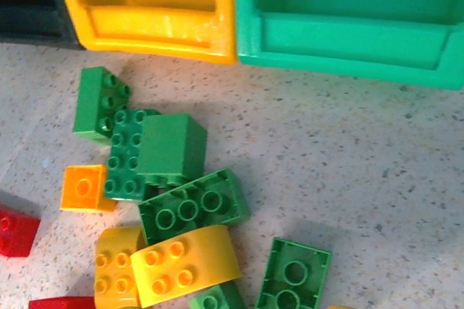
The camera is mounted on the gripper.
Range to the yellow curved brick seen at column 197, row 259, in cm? 18.5 centimeters
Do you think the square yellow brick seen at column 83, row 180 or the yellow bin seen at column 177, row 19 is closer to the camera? the yellow bin
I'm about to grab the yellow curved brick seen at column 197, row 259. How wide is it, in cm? 3.1 centimeters
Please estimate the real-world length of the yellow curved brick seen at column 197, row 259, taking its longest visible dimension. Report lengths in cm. 5.8 centimeters
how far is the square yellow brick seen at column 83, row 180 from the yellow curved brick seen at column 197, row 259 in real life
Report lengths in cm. 11.0 centimeters
